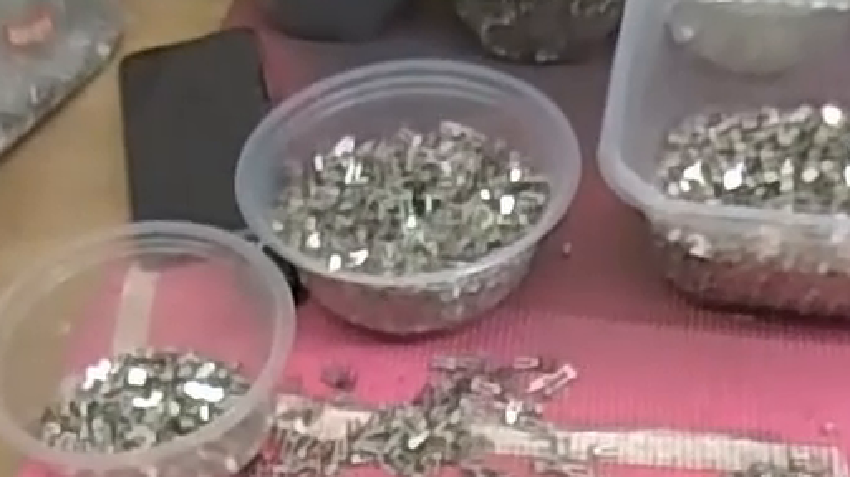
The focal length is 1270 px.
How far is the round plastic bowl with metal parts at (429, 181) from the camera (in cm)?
53.4
